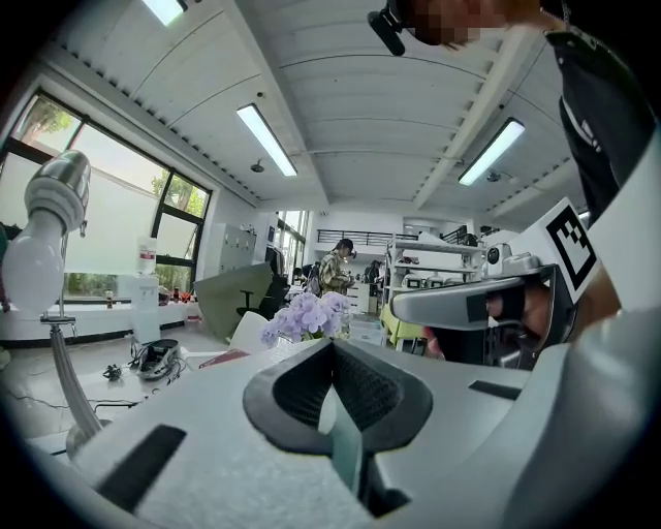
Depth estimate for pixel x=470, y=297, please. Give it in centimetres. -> 8
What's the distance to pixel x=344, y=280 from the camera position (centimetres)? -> 164
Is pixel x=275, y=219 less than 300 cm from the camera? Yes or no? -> no
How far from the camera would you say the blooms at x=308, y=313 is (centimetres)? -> 24
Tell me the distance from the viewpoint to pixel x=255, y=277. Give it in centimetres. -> 289
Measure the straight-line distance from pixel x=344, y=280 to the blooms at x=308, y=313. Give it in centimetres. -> 142
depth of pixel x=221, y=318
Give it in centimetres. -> 186
